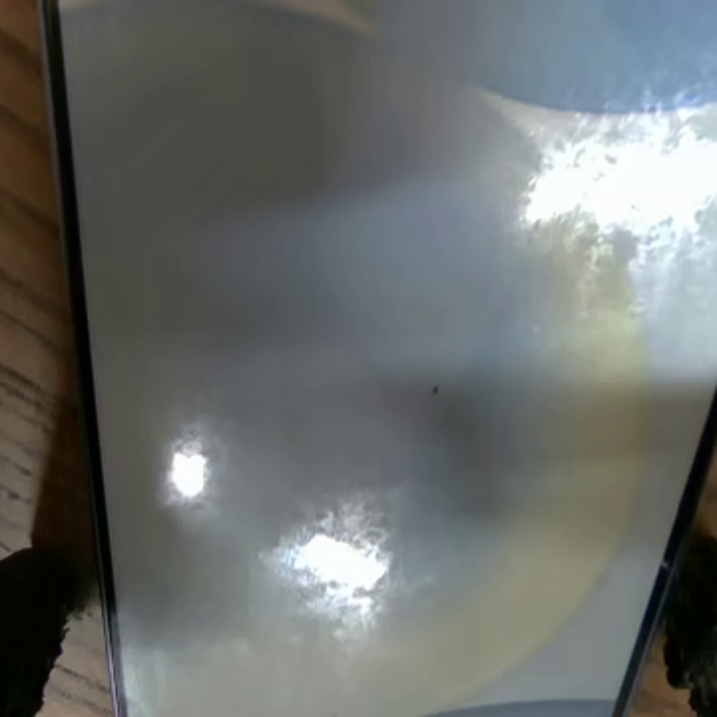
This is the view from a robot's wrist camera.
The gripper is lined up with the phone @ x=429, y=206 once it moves 0.3 inches to the right and 2.2 inches up.
